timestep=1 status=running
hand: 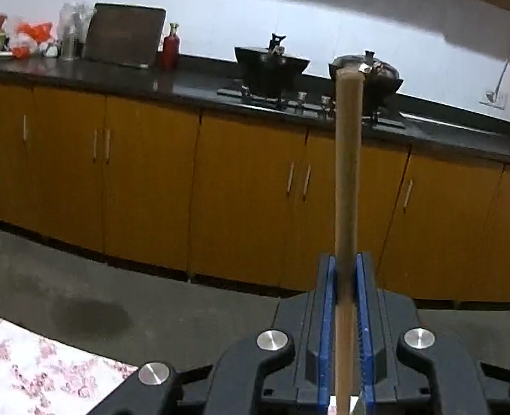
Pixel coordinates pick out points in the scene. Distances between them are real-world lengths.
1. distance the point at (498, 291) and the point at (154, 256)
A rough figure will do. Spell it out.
five feet
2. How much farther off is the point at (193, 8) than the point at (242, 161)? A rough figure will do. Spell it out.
one foot
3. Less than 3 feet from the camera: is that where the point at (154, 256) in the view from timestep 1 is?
no
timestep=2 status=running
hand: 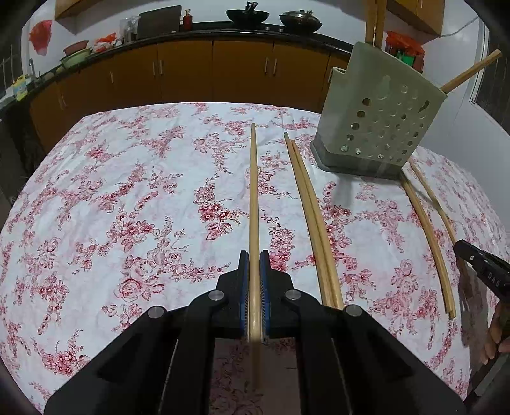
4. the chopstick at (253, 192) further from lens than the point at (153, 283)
yes
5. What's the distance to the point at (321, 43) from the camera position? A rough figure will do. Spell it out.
three feet
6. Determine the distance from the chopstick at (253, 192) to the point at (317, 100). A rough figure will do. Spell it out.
four feet
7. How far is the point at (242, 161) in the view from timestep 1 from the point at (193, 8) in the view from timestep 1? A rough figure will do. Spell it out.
three feet
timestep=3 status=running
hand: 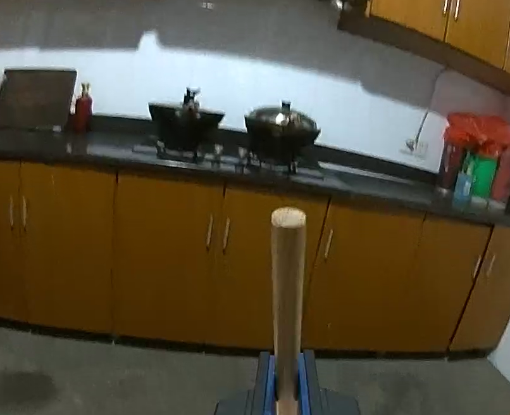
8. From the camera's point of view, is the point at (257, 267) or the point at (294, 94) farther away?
the point at (294, 94)
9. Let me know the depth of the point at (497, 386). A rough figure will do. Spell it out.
five feet
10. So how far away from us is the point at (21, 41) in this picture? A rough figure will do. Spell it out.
five feet
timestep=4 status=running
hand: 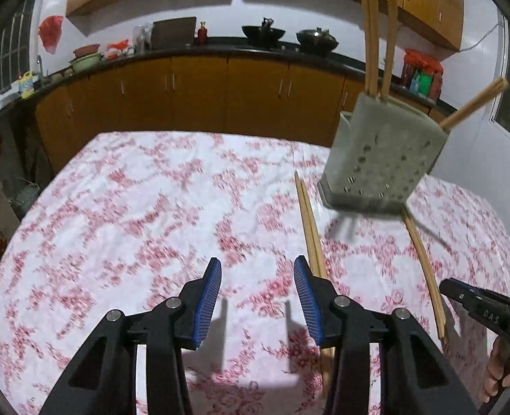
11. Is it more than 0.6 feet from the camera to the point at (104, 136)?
yes
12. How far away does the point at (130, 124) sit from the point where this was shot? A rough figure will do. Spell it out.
four feet
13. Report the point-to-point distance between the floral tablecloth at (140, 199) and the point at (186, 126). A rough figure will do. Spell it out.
four feet
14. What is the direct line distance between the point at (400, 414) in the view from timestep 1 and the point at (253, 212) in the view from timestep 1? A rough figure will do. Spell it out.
four feet
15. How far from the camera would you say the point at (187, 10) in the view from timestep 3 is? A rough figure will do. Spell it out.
six feet
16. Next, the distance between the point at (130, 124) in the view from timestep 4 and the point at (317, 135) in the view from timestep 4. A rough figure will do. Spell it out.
five feet
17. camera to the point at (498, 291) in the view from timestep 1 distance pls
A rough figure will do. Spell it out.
five feet
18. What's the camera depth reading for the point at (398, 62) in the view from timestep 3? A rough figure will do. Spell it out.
six feet
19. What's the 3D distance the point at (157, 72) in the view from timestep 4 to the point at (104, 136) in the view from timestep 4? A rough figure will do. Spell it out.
four feet
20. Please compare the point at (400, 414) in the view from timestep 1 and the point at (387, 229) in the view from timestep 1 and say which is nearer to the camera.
the point at (400, 414) in the view from timestep 1
